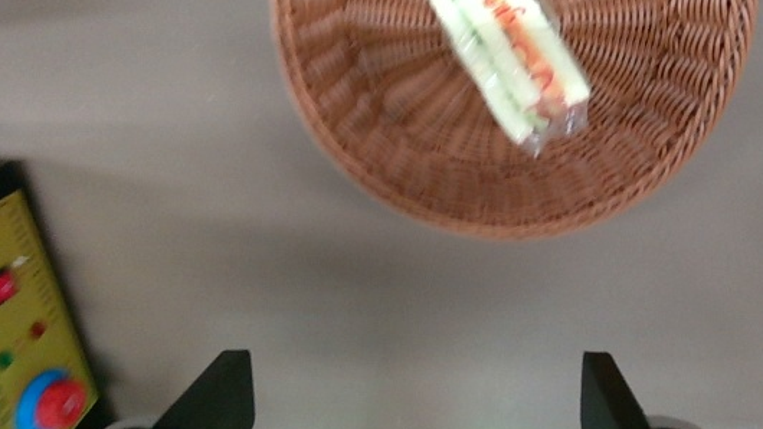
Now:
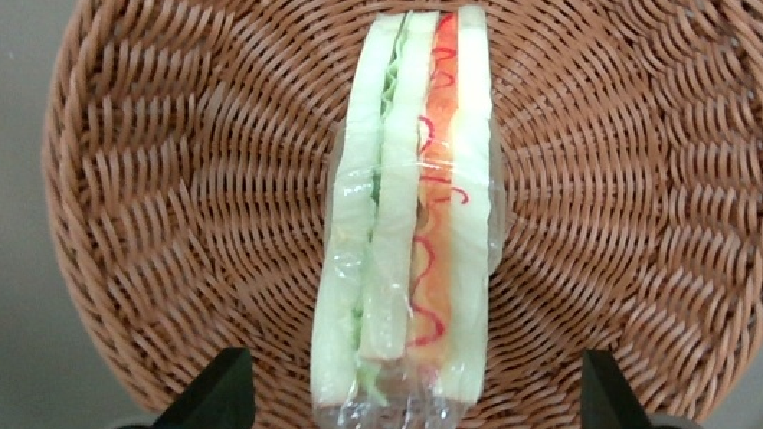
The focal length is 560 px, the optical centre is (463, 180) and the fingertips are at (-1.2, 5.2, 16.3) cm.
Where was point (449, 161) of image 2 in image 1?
out of view
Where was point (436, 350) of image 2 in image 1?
[556, 85]
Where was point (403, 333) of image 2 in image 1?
[535, 89]
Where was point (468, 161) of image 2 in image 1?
out of view
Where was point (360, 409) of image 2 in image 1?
[538, 132]
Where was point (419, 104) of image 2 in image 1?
out of view
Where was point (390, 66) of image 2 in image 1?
out of view
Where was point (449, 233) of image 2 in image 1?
[526, 32]
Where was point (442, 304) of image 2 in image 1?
[543, 65]
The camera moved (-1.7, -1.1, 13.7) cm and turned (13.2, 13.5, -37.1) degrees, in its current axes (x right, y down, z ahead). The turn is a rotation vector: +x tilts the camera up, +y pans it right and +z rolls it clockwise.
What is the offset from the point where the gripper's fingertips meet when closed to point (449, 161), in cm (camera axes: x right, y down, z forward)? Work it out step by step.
Same point in image 1: out of view, so can't triangulate
Depth by eye ≈ 17.0 cm
Right of the camera = (x − centre x) × depth ÷ focal length = (449 − 463) × 17.0 ÷ 560 = -0.4 cm
Down from the camera = (y − centre y) × depth ÷ focal length = (161 − 180) × 17.0 ÷ 560 = -0.6 cm
From the fingertips = (right, down, depth) − fingertips = (-0.4, -0.6, 17.0) − (-1.2, 5.2, 16.3) = (0.8, -5.8, 0.7) cm
If I closed now, would that point be between the fingertips? no
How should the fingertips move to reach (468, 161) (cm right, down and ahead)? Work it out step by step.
Same point in image 1: out of view, so can't triangulate
Depth by eye ≈ 17.1 cm
Right of the camera = (x − centre x) × depth ÷ focal length = (468 − 463) × 17.1 ÷ 560 = 0.2 cm
Down from the camera = (y − centre y) × depth ÷ focal length = (161 − 180) × 17.1 ÷ 560 = -0.6 cm
From the fingertips = (right, down, depth) − fingertips = (0.2, -0.6, 17.1) − (-1.2, 5.2, 16.3) = (1.4, -5.8, 0.8) cm
If I closed now, would that point be between the fingertips? no
